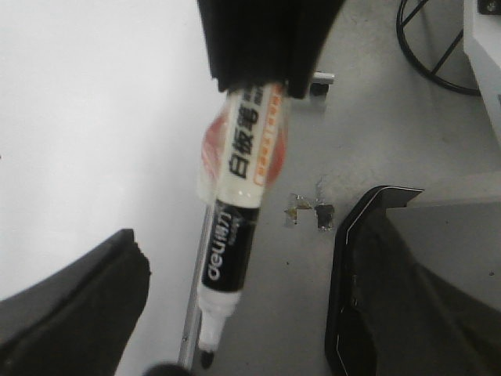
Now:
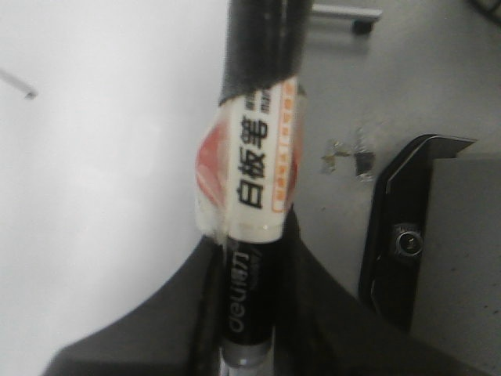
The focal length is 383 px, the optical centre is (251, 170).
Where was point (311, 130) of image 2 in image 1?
[274, 184]
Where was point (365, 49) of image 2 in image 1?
[323, 109]
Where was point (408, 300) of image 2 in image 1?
[372, 352]
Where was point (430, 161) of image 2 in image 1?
[384, 210]
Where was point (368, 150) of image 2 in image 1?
[327, 202]
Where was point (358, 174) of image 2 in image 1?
[319, 226]
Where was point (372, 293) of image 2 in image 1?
[337, 347]
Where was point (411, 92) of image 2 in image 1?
[364, 147]
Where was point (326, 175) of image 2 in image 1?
[289, 228]
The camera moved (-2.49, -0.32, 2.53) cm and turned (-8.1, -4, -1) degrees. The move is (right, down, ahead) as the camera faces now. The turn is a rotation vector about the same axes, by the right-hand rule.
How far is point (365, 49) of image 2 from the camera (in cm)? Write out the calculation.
In image 1: (323, 109)
Lens distortion: small
Corrected for the turn = (323, 109) rotated by (8.1, 4, 1) degrees = (356, 52)
Disparity in x = 356 - 365 = -9 px, too small to triangulate
Depth by eye ≈ 106.5 cm
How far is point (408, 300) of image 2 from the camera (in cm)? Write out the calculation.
In image 1: (372, 352)
Lens distortion: small
Corrected for the turn = (372, 352) rotated by (8.1, 4, 1) degrees = (392, 295)
Disparity in x = 392 - 408 = -16 px
Pixels from centre = 392 - 251 = 141 px
Depth = (focal length · move right - pixels from centre · move ahead) / disparity = (383 · (-2.49) - 141 · 2.53) / (-16) = (-953.67 - 356.73) / (-16) = -1310.4 / (-16) = 81.9 cm
